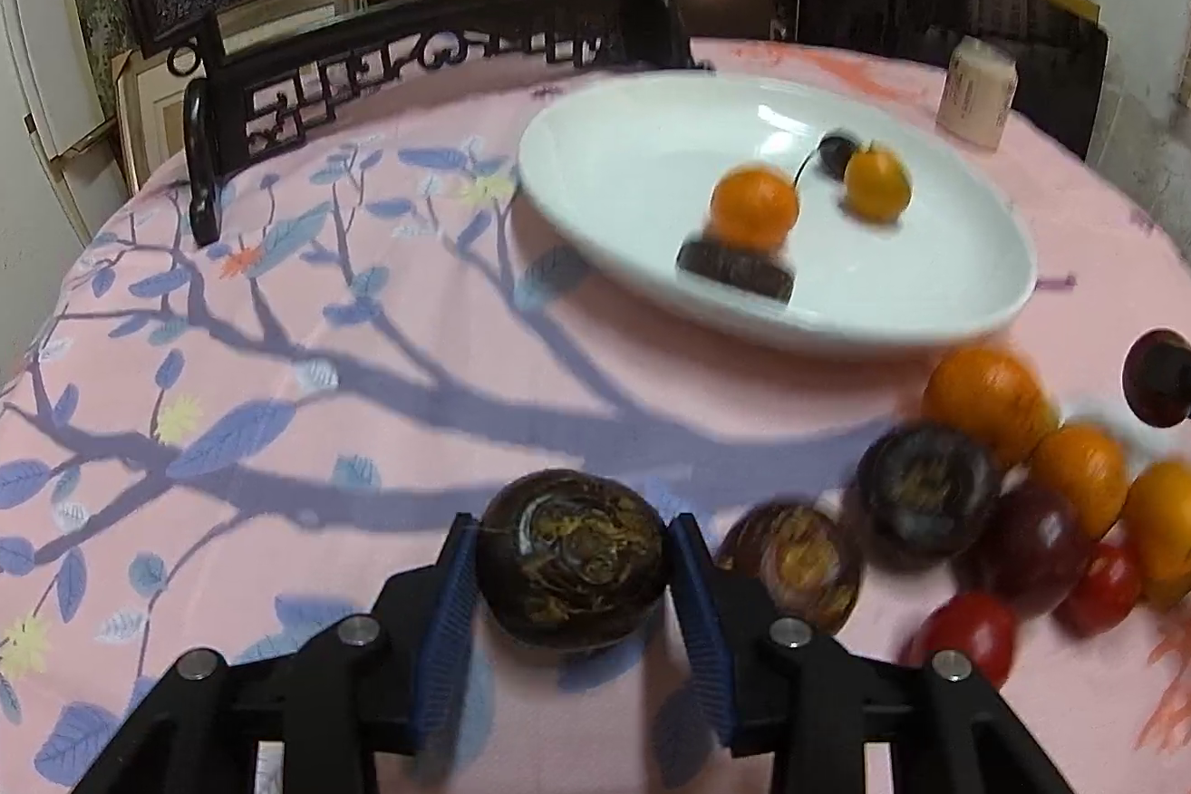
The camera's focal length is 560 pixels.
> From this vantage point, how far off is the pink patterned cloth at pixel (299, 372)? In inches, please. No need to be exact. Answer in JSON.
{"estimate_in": 8}
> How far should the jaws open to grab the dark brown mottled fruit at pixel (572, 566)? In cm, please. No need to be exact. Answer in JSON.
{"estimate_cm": 4}
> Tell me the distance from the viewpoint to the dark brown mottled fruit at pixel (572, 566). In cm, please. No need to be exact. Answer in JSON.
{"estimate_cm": 10}
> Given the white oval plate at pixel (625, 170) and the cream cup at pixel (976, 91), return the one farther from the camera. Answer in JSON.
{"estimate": "cream cup"}
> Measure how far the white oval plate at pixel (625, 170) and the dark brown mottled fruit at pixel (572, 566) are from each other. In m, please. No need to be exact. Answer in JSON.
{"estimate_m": 0.23}
